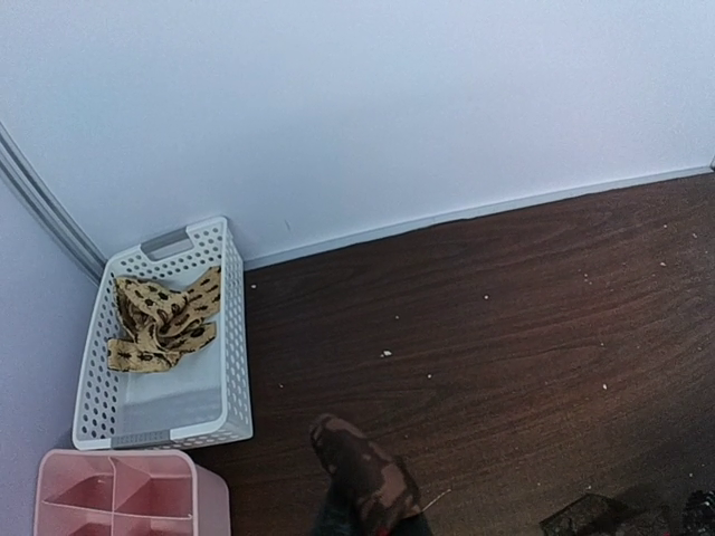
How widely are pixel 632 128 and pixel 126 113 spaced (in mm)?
708

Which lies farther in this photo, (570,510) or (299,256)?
(299,256)

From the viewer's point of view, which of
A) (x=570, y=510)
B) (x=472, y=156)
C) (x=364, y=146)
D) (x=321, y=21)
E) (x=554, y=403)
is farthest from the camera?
(x=472, y=156)

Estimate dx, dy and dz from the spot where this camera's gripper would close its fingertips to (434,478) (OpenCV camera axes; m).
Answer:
(0.064, 0.141, 0.235)

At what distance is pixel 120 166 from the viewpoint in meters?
0.39

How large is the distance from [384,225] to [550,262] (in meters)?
0.24

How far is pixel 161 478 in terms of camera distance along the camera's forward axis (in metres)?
0.35

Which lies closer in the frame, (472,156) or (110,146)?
(110,146)

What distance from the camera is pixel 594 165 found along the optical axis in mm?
513

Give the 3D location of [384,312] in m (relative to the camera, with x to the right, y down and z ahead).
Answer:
(0.022, 0.039, 0.453)

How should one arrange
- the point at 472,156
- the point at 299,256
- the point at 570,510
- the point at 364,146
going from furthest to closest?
the point at 299,256 > the point at 472,156 > the point at 364,146 > the point at 570,510

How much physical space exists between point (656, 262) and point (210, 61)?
61.7cm

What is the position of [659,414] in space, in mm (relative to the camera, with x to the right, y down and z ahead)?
(325, 150, 312)

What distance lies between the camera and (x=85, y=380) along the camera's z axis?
35.8 centimetres

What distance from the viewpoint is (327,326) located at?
0.45 m

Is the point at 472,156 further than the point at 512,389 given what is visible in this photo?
Yes

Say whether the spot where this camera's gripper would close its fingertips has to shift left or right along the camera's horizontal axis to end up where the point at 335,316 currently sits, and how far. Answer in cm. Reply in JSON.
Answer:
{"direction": "left", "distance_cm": 3.9}

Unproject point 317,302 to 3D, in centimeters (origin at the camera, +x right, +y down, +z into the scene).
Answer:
(-6.3, 2.9, 47.6)

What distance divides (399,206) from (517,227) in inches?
6.78

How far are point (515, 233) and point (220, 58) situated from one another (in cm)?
43.1

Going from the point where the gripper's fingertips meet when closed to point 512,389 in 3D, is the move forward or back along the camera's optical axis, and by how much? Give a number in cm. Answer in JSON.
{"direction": "forward", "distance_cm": 27.6}

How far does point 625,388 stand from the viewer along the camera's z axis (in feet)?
1.12

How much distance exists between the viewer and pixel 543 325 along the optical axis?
1.334ft

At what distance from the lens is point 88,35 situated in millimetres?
259

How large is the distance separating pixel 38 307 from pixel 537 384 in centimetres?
62.0

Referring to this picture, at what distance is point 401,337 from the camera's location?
42.9cm

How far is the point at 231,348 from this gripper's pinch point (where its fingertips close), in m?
0.33
